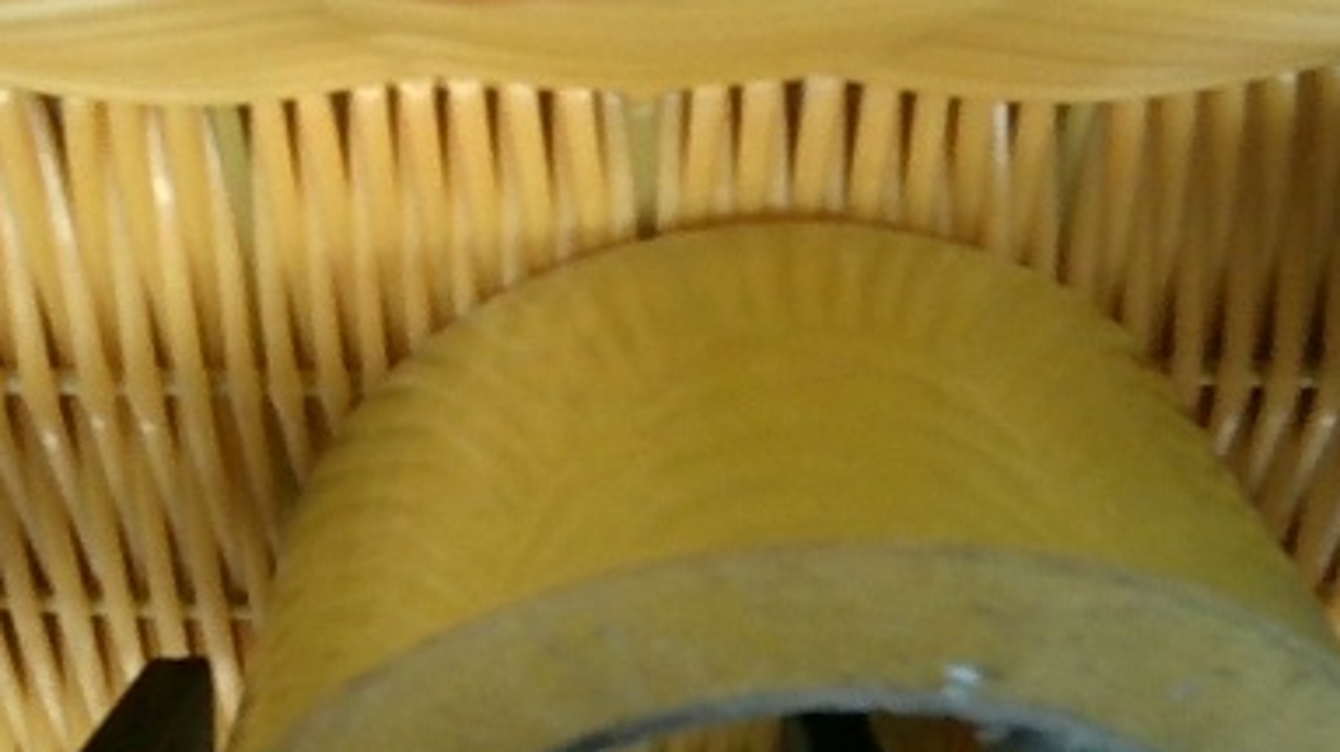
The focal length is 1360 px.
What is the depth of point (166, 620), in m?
0.16
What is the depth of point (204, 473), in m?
0.15
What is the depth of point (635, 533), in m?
0.10
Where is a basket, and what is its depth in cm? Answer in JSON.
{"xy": [43, 278], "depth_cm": 14.1}
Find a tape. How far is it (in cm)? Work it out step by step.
Pixel: (764, 470)
Endpoints: (250, 699), (1305, 596)
Size in the image = √((1305 − 250)² + (699 − 596)²) = 1060 px
Physical size ≈ 8.6 cm
Distance from the camera = focal length × physical size ÷ size in the image = 1360 × 8.6 ÷ 1060 = 11.0 cm
